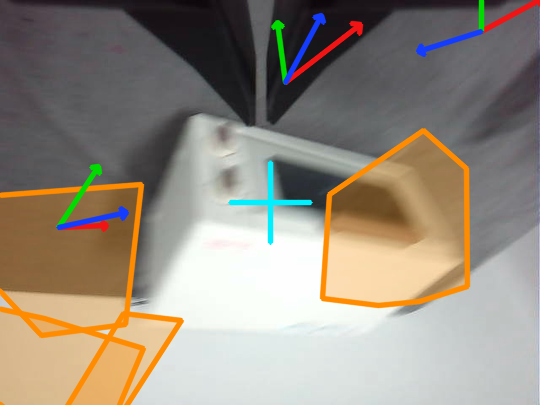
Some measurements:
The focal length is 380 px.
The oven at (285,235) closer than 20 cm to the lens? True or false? false
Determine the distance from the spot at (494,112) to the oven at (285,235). Straight line: 42.8 cm.
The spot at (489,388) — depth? It's roughly 102.8 cm from the lens.
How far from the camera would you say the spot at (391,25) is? Maybe 46.3 cm.
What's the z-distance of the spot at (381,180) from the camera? About 59.4 cm.
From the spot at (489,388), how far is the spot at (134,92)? approx 114.5 cm
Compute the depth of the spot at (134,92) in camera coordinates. It's 47.0 cm away.
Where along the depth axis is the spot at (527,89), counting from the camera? It's about 57.3 cm away.
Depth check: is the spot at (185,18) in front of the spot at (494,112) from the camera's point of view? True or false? true
